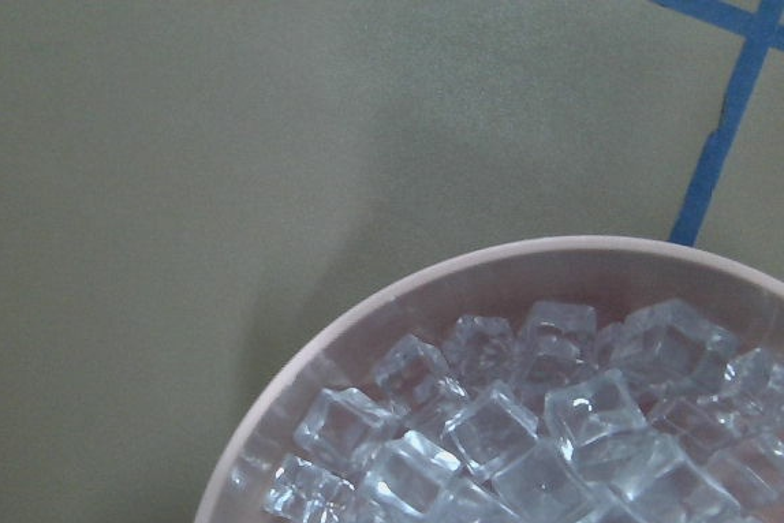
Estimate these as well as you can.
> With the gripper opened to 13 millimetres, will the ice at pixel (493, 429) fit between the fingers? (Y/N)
N
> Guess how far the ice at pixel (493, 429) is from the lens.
201 millimetres
